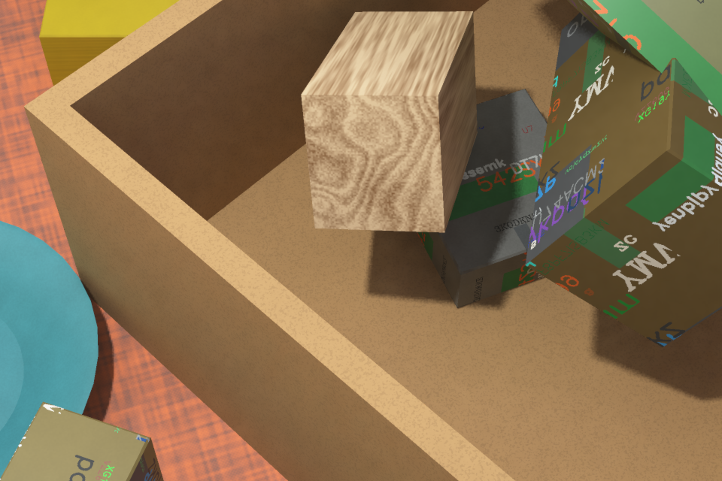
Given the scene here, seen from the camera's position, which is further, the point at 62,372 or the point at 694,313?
the point at 62,372

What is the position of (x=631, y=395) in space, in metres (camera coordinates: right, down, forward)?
(0.108, 0.062, 0.519)

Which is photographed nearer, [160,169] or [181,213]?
[181,213]

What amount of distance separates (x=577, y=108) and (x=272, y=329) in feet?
0.512

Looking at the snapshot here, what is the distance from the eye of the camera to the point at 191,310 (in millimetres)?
457

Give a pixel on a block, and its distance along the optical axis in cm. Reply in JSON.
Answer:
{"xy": [392, 121], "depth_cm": 46.1}

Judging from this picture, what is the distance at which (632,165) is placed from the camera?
0.423 metres

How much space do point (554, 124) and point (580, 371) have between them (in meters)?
0.102

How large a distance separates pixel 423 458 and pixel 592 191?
11.6 centimetres

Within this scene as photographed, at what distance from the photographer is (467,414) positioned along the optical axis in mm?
515

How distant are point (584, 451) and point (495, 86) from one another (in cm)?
19.0

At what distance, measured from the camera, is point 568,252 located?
44.8 centimetres

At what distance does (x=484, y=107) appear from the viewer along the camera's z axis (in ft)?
1.873

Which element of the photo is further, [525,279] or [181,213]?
[525,279]

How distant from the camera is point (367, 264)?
556 millimetres

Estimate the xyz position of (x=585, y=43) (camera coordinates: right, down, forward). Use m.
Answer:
(0.089, -0.078, 0.516)

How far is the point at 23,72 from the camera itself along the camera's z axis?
623mm

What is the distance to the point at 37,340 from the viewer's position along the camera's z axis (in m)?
0.528
